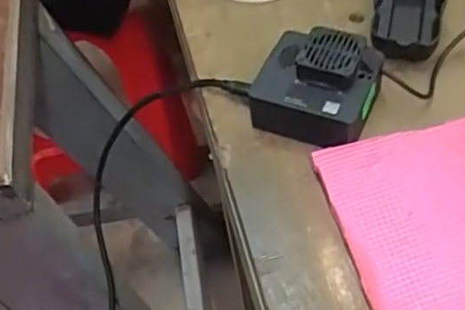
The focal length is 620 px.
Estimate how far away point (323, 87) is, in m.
0.41
